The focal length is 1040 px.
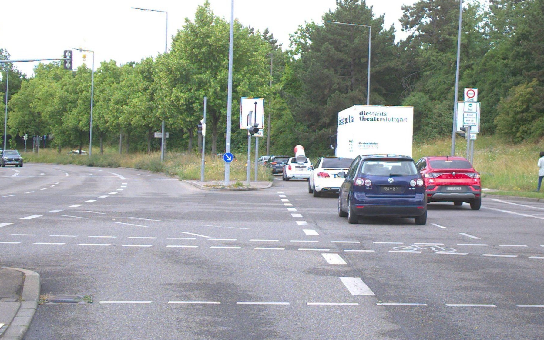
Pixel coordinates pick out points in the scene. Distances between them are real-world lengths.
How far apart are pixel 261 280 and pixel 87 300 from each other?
2360mm

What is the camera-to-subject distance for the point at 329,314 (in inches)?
382

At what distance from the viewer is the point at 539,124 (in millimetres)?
70991

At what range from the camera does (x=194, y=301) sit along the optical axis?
34.3 feet

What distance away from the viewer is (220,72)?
62.3m

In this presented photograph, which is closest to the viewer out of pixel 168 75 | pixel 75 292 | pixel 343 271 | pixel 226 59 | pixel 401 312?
pixel 401 312

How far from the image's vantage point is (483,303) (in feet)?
34.6

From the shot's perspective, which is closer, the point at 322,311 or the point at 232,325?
the point at 232,325

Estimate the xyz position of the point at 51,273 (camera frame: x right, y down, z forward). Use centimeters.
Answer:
(-264, 124, 1243)

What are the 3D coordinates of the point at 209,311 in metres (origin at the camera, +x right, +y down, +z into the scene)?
(-0.58, 1.32, 9.71)

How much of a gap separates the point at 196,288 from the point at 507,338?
12.4ft

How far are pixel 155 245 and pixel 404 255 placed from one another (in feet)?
13.1

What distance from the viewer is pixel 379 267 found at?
1374 cm

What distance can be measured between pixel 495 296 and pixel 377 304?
1538mm

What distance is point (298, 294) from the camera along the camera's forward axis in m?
11.1

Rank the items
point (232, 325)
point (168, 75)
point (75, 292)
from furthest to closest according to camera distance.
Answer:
point (168, 75) → point (75, 292) → point (232, 325)

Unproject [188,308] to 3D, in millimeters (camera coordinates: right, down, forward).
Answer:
(-801, 1322, 9959)

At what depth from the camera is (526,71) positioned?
7853cm

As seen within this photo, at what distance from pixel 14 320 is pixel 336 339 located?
279 centimetres

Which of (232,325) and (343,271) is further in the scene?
(343,271)

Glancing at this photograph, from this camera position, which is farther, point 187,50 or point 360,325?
point 187,50

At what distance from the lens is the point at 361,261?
14561mm

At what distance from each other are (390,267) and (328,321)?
4504 millimetres
